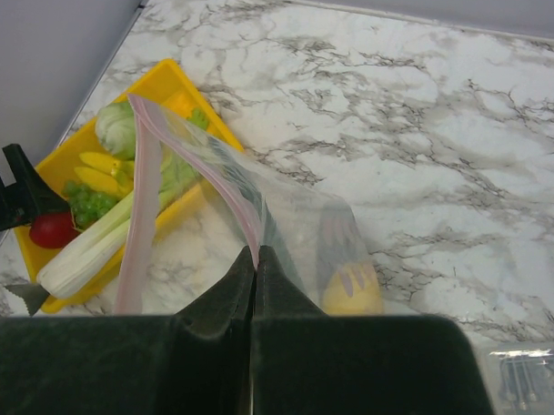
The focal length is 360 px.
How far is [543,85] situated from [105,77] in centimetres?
74.0

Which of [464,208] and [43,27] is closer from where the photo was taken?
[464,208]

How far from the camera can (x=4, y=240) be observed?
669mm

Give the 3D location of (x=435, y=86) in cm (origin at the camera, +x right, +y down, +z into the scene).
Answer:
(22.5, -17.2, 50.6)

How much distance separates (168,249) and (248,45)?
1.245 ft

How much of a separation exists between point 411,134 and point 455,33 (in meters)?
0.175

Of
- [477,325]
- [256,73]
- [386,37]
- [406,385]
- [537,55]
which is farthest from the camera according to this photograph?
[256,73]

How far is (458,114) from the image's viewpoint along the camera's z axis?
0.485m

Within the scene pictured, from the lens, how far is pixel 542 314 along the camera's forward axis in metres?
0.391

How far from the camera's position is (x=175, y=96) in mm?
632

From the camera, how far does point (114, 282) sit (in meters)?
0.558

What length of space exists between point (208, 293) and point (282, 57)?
0.574m

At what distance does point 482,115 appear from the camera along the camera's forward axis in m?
0.475

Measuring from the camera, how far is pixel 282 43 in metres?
0.607

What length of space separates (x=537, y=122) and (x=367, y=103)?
0.710 ft

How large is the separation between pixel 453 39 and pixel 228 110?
14.09 inches

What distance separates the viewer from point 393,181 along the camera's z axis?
48.2 cm

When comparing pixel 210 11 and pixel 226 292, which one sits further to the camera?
pixel 210 11

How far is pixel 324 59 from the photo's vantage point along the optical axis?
57.3 centimetres

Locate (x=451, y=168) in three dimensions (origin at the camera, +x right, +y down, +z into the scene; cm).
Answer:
(22.8, -5.0, 46.5)

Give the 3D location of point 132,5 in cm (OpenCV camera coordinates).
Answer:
(-31.9, -44.4, 77.5)

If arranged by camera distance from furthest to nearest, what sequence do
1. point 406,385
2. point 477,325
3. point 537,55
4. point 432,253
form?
point 537,55, point 432,253, point 477,325, point 406,385
